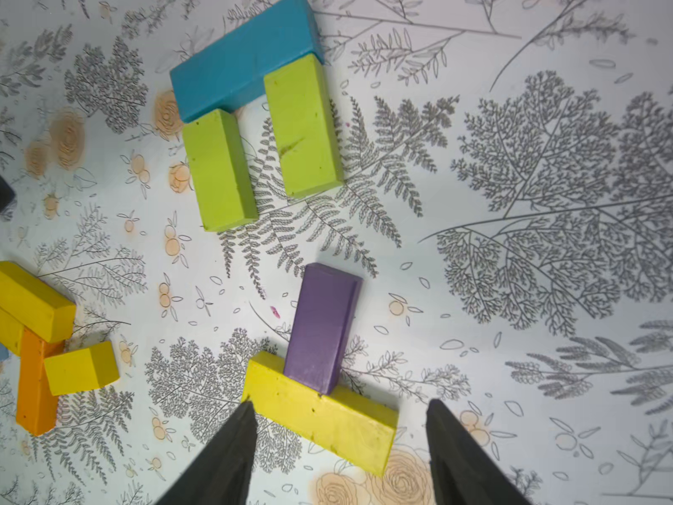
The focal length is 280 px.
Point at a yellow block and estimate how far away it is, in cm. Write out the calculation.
Location: (322, 415)
Edges: (246, 375), (392, 446)
Span in pixels = √((392 - 246)² + (446 - 375)²) = 162 px
Actual span ≈ 8.8 cm
Distance from the camera = focal length × actual span / span in pixels = 280 × 8.8 / 162 = 15.2 cm
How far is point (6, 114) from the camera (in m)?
0.242
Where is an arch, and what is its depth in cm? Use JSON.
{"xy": [243, 57], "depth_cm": 15.1}
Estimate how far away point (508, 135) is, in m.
0.128
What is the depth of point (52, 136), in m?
0.226
